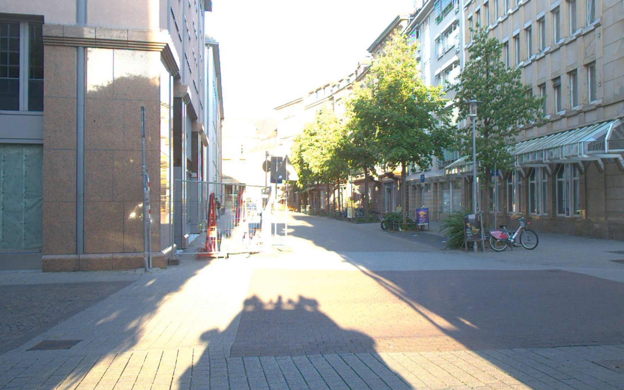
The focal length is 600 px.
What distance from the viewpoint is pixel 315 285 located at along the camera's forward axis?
11.5 m

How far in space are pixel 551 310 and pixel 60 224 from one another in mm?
10669

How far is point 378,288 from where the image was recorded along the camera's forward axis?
11.0 meters

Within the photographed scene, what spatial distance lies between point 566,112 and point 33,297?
75.0 ft

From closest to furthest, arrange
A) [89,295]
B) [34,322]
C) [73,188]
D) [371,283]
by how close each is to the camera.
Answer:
[34,322] < [89,295] < [371,283] < [73,188]

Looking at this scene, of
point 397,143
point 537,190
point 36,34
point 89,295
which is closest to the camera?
point 89,295

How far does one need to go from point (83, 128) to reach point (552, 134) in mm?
20638

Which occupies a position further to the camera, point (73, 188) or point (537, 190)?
point (537, 190)

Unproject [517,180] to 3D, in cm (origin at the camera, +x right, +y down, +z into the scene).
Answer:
(1092, -73, 3172)

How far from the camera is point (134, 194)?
14.3 m

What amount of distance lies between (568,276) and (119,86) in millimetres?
11005

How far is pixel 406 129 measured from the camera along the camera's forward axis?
35.1 metres

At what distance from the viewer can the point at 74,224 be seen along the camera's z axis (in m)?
13.9

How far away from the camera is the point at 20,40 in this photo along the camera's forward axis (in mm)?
17029

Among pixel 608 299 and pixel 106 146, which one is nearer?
pixel 608 299

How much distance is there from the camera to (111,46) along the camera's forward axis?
1412cm

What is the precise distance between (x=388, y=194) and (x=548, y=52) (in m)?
36.0

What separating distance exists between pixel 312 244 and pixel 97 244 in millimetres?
10207

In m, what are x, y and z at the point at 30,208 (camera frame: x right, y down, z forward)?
(-6.66, 0.31, 14.17)

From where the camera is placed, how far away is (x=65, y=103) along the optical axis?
1389 centimetres

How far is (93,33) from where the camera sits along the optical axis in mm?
13898

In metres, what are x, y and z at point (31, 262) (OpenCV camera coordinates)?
(-6.59, 1.51, 14.09)

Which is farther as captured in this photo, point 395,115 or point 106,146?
point 395,115
